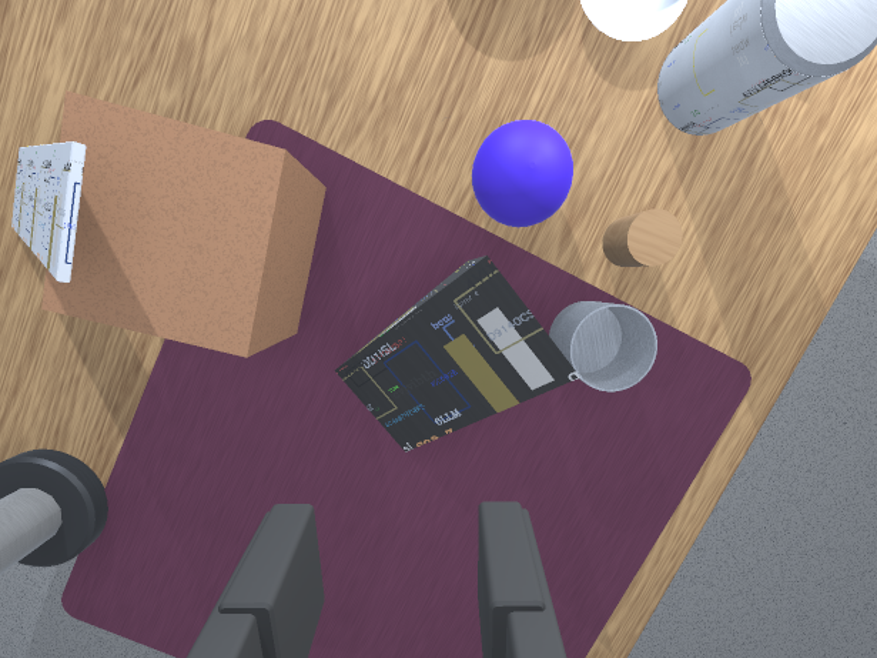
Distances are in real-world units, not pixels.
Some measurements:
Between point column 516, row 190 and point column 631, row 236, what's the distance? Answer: 3.3 inches
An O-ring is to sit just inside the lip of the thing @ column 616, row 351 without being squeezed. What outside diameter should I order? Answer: 2.2 inches
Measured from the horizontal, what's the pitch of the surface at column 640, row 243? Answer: 0°
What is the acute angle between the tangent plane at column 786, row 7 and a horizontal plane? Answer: 0°
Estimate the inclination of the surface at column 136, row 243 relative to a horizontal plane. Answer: 0°
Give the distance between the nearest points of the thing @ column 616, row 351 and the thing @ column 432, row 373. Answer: 0.4 inches
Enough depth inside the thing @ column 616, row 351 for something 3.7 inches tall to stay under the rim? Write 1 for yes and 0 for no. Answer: 0
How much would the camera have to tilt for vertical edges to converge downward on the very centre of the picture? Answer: 6°
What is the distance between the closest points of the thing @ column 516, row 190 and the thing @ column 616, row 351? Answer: 2.6 inches
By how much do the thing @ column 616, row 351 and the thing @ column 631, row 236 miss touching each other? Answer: 1.2 inches
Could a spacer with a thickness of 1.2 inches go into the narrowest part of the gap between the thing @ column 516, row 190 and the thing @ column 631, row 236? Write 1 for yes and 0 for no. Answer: 1
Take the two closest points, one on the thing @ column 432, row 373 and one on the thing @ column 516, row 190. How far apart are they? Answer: 1.2 inches
